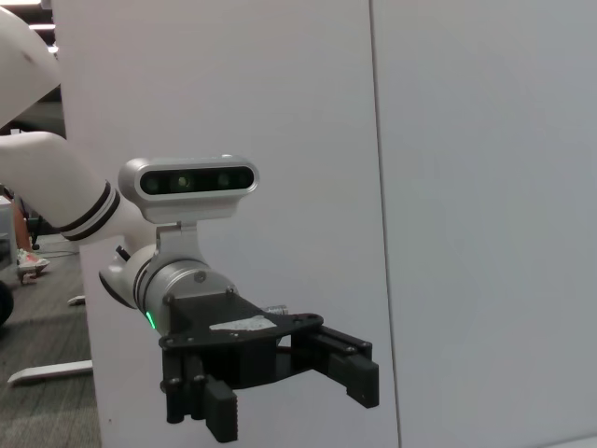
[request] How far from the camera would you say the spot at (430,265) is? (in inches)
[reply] 31.7 inches
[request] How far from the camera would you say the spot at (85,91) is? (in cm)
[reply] 70.1 centimetres
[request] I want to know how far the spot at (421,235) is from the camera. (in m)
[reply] 0.801 metres
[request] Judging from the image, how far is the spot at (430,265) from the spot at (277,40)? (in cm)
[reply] 37.5 centimetres
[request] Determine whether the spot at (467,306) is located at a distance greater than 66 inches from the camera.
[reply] No
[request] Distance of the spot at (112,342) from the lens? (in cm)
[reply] 71.8 centimetres
